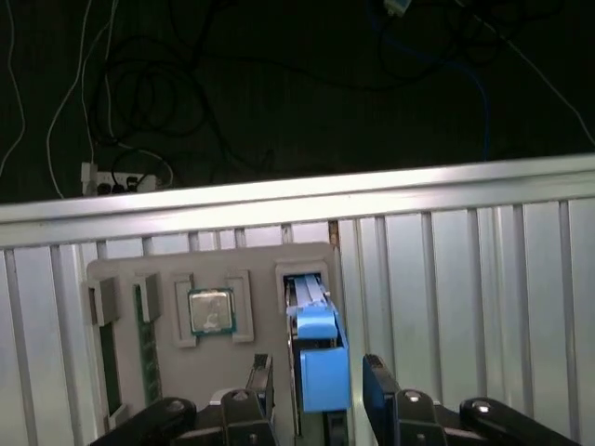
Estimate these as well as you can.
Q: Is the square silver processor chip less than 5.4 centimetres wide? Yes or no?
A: yes
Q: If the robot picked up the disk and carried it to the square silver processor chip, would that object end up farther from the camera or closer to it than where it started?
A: farther
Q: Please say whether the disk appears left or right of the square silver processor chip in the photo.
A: right
